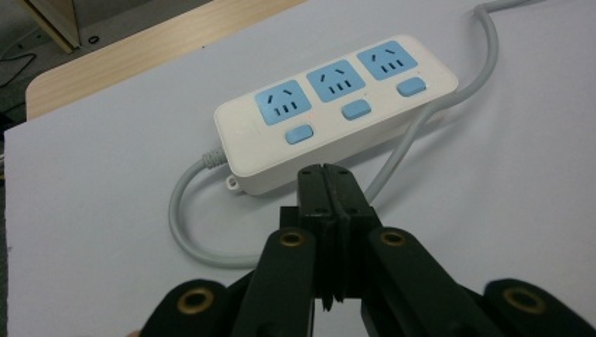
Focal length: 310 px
Sanity check: how long is the white power strip at (335, 106) really?
0.165 m
